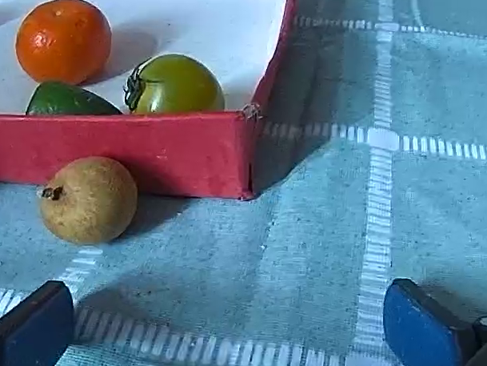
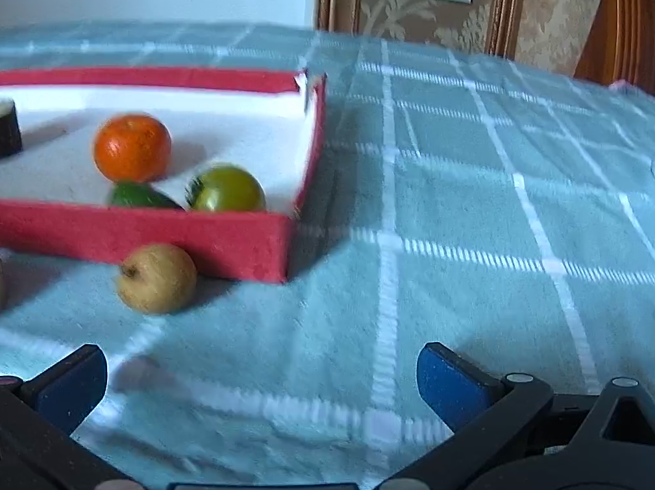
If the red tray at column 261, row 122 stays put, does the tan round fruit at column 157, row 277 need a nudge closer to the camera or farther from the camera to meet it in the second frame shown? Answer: Farther.
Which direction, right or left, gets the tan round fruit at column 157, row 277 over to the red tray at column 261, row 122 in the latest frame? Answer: Right.
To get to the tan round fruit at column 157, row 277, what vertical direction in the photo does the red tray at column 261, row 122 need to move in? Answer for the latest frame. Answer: Down.
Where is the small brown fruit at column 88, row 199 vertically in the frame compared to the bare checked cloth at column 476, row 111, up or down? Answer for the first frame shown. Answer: Down.
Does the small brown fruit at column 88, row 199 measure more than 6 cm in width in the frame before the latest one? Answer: No.
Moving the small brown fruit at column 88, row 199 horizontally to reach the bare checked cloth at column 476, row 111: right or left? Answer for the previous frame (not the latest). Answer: Right.
